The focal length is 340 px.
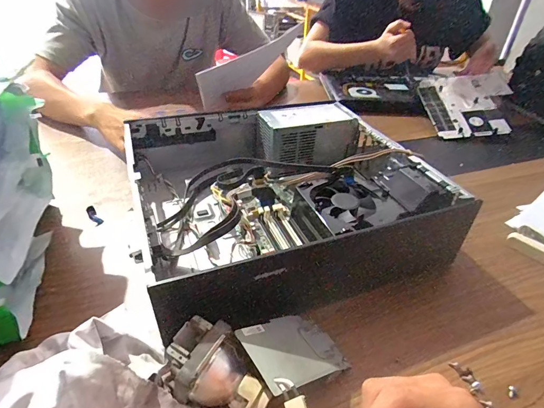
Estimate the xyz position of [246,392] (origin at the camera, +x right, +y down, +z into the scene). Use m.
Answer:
(-0.020, 0.151, 0.270)

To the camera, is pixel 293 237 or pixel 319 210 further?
pixel 293 237

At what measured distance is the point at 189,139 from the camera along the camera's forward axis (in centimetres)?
55.9

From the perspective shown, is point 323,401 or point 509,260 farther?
point 509,260

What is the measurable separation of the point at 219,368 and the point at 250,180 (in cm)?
31.9

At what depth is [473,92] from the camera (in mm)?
840

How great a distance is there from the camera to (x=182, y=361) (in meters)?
0.261

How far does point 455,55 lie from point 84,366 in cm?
133.5

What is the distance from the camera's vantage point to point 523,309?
396 millimetres

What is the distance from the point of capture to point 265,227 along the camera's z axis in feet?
1.529

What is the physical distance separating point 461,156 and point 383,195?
1.372ft

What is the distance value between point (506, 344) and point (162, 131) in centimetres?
52.8

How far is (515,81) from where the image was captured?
38.41 inches

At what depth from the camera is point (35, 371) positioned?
0.241 meters

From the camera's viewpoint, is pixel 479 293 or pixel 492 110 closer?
pixel 479 293

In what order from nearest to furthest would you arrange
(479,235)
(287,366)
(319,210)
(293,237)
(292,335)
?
(287,366) < (292,335) < (319,210) < (293,237) < (479,235)

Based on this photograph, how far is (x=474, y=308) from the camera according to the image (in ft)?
1.286

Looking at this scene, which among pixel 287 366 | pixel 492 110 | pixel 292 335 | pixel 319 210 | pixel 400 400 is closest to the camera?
pixel 400 400

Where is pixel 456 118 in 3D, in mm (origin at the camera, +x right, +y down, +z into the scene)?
(423, -194, 785)

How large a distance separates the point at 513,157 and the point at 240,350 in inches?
30.59

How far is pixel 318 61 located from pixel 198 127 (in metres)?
0.601

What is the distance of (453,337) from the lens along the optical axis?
0.363 meters

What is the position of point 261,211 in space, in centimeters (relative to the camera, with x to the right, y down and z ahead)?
(-1.4, 1.0, 47.2)
